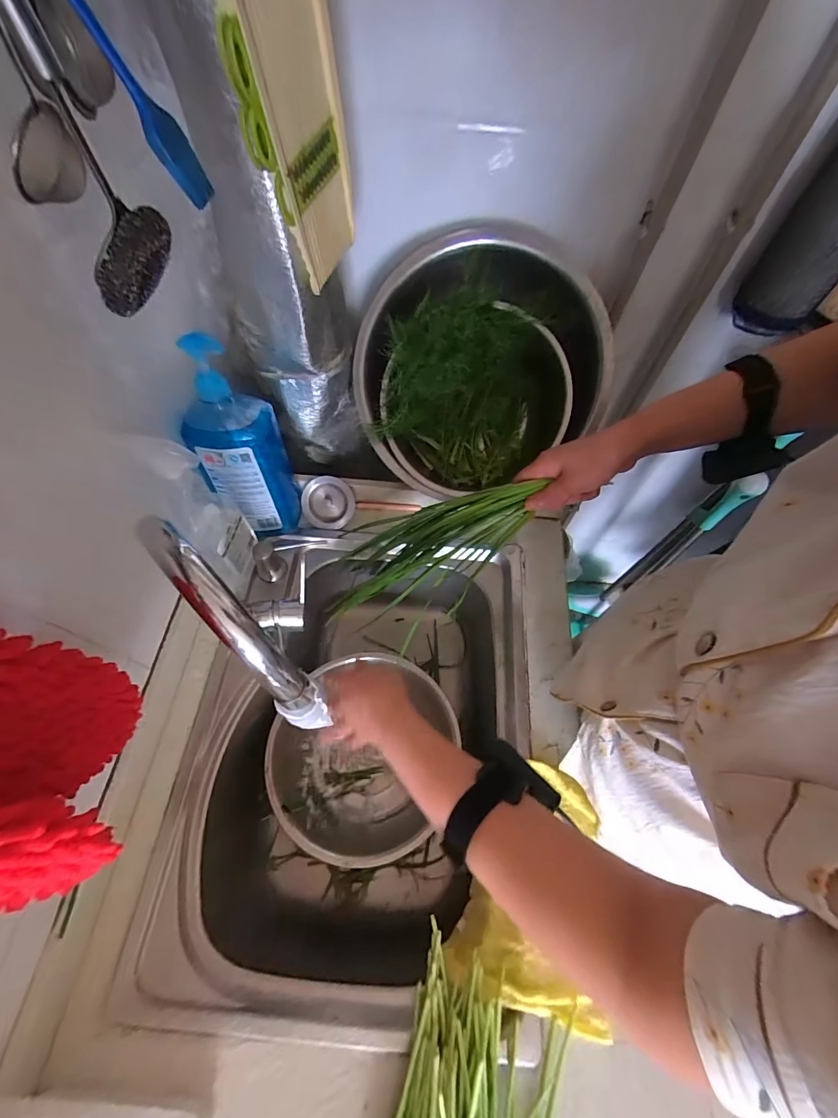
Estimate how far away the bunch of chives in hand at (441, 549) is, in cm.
55.6
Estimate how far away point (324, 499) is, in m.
0.67
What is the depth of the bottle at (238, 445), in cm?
54.9
